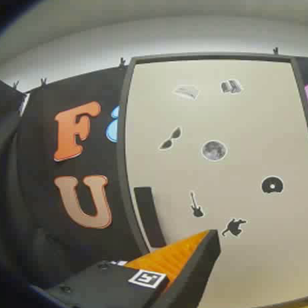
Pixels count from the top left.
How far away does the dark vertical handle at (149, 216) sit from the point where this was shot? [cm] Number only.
38.1

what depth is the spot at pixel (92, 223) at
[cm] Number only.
92.2

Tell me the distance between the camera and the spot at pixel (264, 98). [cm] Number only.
38.8

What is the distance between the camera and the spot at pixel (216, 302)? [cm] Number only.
35.7

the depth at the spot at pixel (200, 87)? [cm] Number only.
41.9

